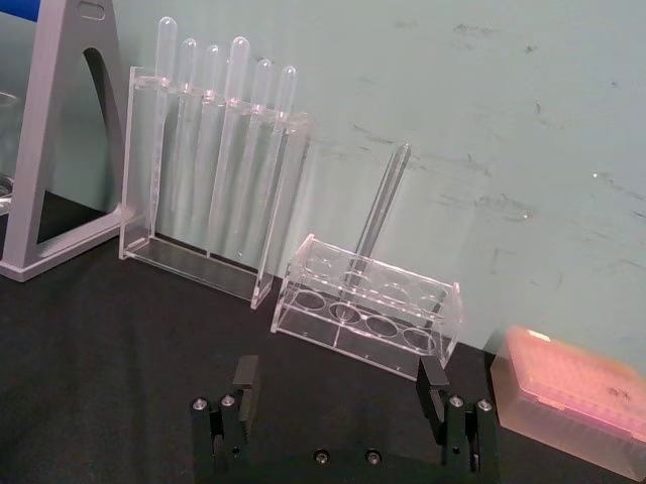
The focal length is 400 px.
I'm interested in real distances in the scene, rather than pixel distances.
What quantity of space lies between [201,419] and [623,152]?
1.228 ft

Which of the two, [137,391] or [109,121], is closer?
[137,391]

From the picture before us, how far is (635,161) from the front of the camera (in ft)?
1.071

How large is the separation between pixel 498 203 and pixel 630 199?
10.6 centimetres

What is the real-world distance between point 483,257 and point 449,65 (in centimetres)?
18.0

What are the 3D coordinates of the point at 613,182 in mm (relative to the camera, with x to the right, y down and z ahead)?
(249, -51, 335)

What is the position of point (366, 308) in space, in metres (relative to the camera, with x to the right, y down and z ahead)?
(0.049, 0.070, 0.421)

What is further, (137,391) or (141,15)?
(141,15)

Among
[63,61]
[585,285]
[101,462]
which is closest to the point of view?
[101,462]

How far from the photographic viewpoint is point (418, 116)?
1.161 ft

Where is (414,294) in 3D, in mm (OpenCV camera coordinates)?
(97, 55, 412)

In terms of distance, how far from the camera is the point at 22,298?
1.030ft

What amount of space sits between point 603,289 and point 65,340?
1.513ft

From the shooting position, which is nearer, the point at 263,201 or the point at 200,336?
the point at 200,336

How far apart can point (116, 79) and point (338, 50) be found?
0.206m

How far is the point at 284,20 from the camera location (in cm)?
35.4

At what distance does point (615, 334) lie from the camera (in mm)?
382

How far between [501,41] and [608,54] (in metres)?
0.080

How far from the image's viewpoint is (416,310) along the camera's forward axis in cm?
40.9

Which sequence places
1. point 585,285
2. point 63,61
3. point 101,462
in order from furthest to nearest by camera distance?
point 585,285 > point 63,61 > point 101,462

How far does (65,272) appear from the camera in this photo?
0.357 m

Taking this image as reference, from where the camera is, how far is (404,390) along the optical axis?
334mm

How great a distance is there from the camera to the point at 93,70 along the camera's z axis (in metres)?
0.352
